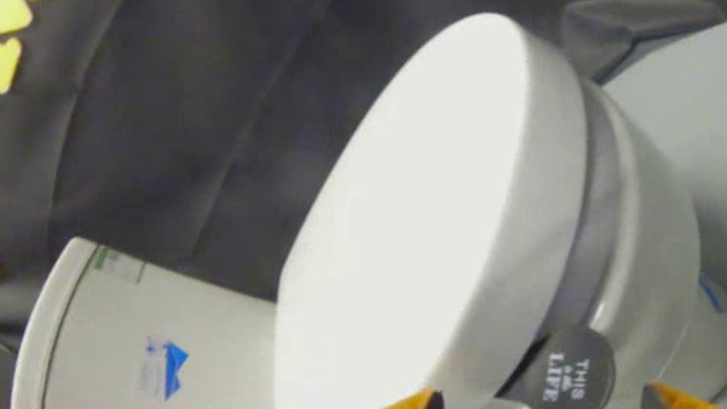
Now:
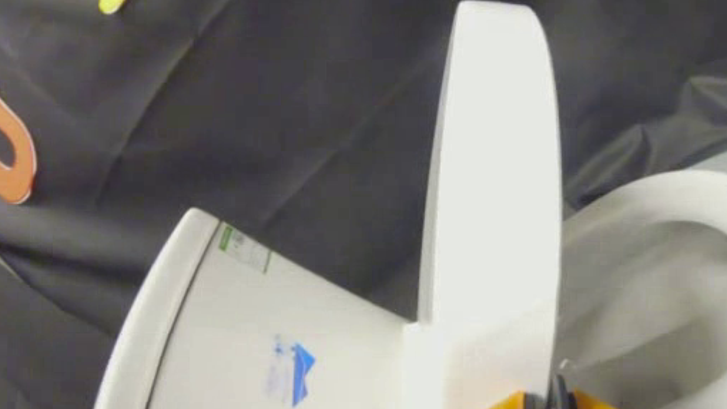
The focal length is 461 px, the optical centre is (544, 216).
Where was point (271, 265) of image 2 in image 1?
[144, 276]
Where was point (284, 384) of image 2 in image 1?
[157, 378]
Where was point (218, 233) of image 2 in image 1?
[95, 255]
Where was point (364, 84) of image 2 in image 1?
[235, 93]
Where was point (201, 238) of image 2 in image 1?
[79, 263]
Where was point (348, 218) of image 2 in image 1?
[265, 225]
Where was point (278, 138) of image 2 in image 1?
[177, 164]
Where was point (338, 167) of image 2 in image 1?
[238, 177]
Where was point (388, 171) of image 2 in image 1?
[286, 170]
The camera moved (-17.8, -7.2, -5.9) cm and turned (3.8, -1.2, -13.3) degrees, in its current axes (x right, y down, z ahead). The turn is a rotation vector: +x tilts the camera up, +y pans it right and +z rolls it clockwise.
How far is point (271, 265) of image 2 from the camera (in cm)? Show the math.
Match in image 1: (144, 276)
Lens distortion: too large to triangulate
Depth by eye ≈ 47.0 cm
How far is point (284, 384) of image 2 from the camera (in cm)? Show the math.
Match in image 1: (157, 378)
Lens distortion: too large to triangulate
Depth by eye ≈ 37.2 cm
